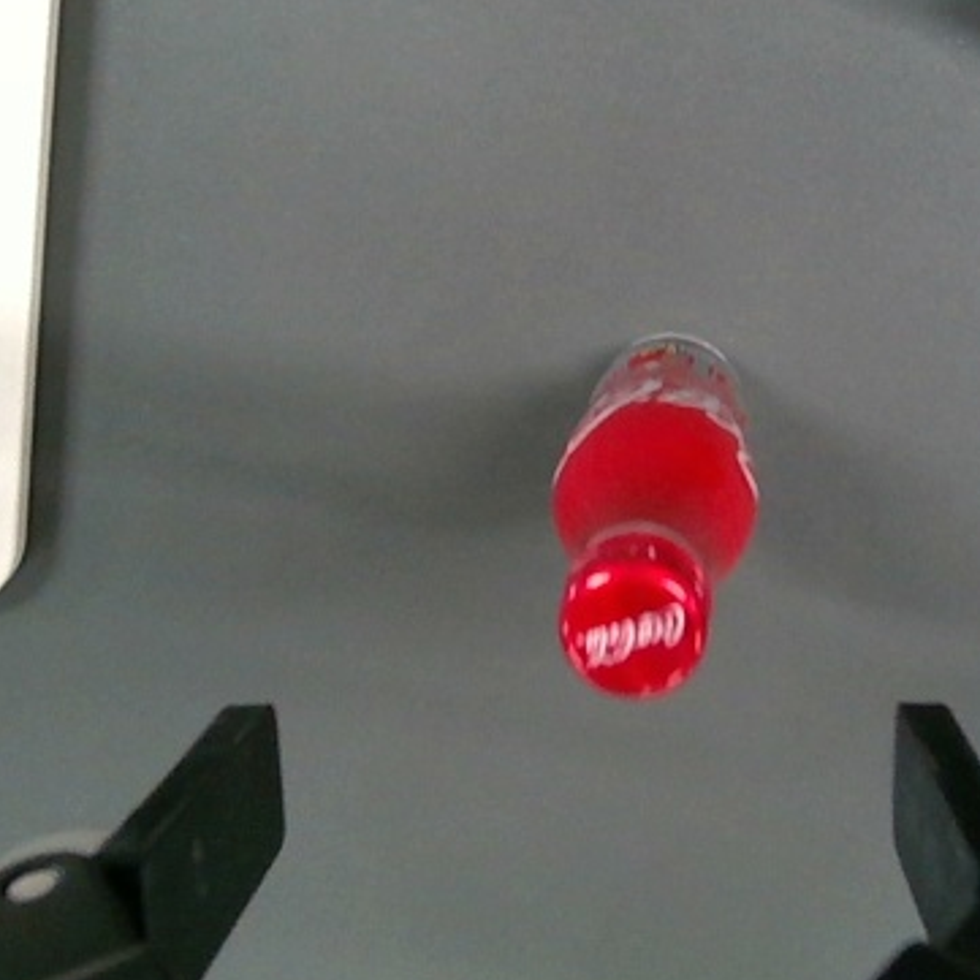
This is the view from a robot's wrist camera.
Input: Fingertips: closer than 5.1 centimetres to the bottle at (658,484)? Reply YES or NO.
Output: NO.
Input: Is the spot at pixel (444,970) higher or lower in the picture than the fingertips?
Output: Lower.
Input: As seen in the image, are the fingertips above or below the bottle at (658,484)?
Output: Below.
